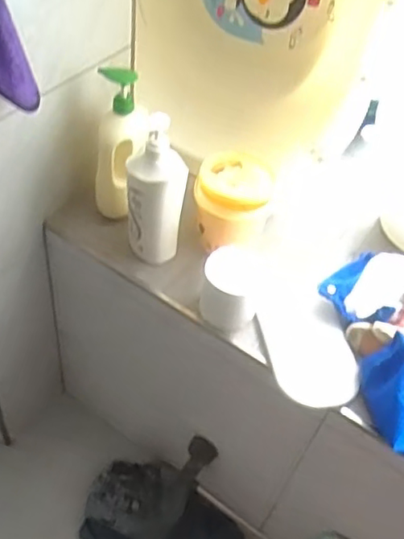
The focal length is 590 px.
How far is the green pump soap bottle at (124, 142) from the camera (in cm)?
100.7
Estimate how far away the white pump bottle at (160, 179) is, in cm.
95.4
